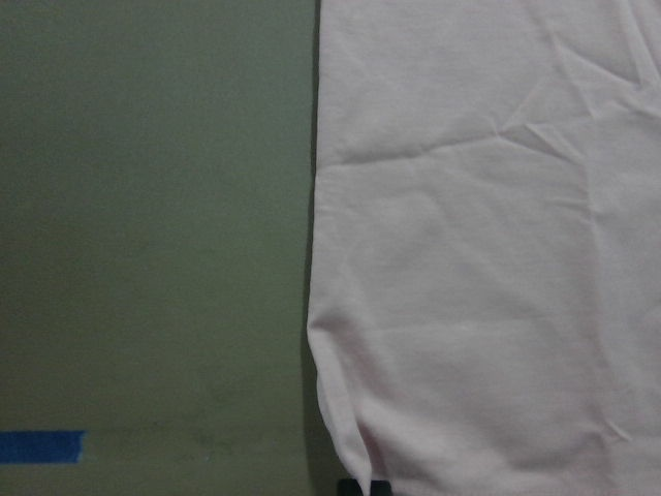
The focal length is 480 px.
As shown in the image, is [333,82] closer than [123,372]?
No

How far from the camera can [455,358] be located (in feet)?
0.55

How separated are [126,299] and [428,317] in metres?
0.10

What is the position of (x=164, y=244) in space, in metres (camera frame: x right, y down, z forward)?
(-0.058, -0.002, 0.166)

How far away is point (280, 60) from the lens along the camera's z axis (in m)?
0.18

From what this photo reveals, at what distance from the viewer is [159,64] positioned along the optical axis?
0.17 metres

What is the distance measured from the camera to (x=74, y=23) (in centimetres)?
17.4

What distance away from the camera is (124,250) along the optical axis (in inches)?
6.49

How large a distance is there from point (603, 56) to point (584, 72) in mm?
11

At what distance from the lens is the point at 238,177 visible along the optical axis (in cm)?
17.2

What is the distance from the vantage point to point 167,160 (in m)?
0.17

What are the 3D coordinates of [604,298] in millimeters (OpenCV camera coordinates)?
(101, 17, 177)

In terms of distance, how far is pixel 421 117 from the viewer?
0.592 ft

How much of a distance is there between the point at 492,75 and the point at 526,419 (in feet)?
0.42

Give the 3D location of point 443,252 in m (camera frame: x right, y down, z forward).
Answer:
(0.041, 0.001, 0.174)

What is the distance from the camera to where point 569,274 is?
0.18m

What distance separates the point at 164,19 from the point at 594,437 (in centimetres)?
21.7

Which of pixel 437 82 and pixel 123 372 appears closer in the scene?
pixel 123 372

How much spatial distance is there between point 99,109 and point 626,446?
22.3 centimetres
